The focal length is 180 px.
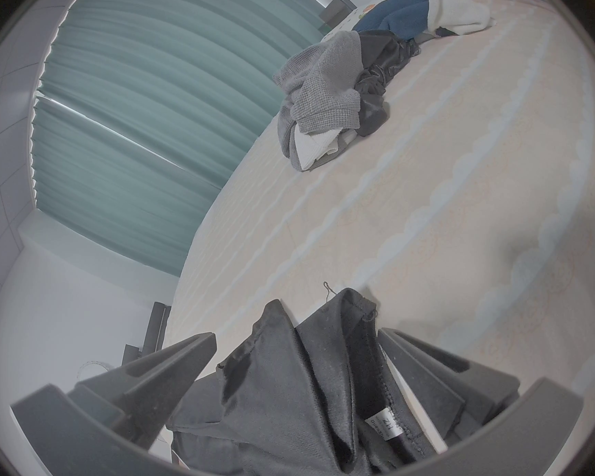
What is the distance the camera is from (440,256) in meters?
0.10

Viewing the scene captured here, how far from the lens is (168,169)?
133.2 centimetres

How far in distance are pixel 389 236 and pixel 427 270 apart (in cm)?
4.1

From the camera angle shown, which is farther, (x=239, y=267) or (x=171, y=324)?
(x=171, y=324)

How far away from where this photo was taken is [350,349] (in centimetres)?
11.2

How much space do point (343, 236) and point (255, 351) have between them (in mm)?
167

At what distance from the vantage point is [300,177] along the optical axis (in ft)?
0.98

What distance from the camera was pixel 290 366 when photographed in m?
0.14

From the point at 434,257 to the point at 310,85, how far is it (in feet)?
0.74

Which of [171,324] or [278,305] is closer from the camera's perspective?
[278,305]

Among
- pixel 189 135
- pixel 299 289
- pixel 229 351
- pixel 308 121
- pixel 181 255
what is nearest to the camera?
pixel 299 289

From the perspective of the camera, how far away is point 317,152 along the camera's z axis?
232 mm

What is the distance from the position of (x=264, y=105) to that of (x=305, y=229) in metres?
1.40

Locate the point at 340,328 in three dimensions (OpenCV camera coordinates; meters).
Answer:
(0.032, 0.066, 0.120)

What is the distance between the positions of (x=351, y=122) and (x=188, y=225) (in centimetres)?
205.9

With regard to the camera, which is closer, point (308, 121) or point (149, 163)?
point (308, 121)

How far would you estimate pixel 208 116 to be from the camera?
3.697ft

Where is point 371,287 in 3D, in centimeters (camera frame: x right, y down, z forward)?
(5.7, 3.7, 12.8)

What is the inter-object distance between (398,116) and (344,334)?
0.800 ft

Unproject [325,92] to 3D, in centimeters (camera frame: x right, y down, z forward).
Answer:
(3.3, -17.1, 17.4)

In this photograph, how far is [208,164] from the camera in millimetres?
1392

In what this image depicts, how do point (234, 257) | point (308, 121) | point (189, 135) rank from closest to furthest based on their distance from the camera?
point (308, 121) < point (234, 257) < point (189, 135)

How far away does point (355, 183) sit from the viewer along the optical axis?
0.623ft
